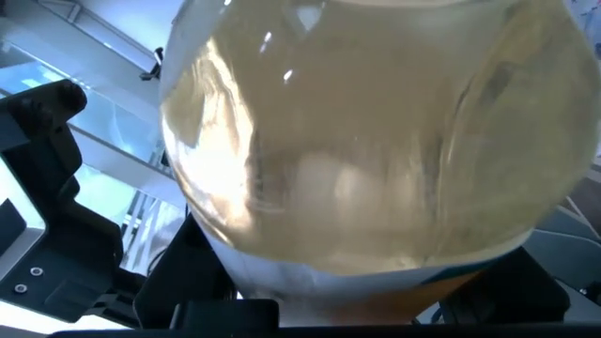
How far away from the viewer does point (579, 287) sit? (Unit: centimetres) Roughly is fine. 88 cm.
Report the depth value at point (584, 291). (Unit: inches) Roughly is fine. 34 in.
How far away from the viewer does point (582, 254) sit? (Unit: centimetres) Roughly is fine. 91 cm.
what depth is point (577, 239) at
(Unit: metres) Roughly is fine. 0.94 m.
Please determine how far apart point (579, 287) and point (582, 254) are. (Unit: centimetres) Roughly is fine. 10 cm.
